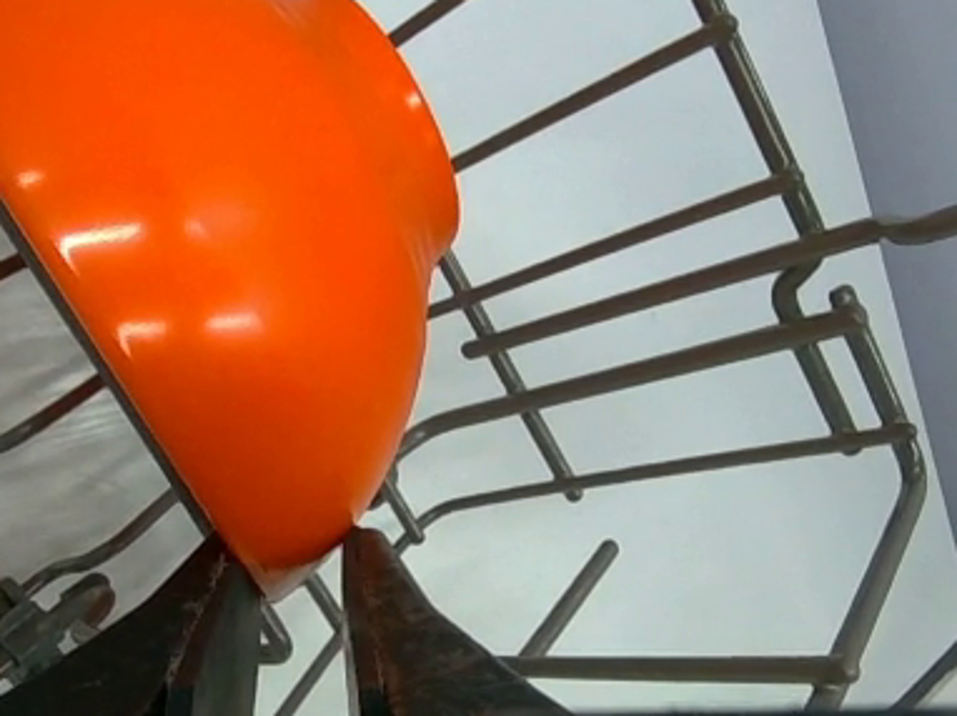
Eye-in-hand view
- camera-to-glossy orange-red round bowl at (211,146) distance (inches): 4
